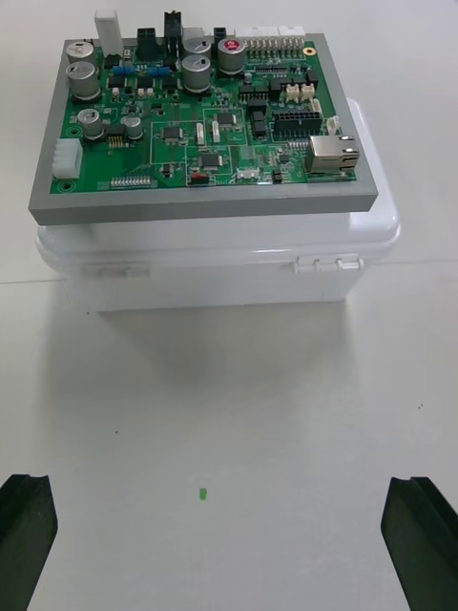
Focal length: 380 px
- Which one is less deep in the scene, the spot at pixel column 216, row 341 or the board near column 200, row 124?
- The board near column 200, row 124, by the look of it.
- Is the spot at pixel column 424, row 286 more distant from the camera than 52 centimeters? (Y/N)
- N
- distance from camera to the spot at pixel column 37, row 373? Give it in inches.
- I'd say 12.5 inches.
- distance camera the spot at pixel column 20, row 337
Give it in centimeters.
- It's roughly 32.9 centimeters from the lens.
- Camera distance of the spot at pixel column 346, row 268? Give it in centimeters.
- 26.0 centimeters.
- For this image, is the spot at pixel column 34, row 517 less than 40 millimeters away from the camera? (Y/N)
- N
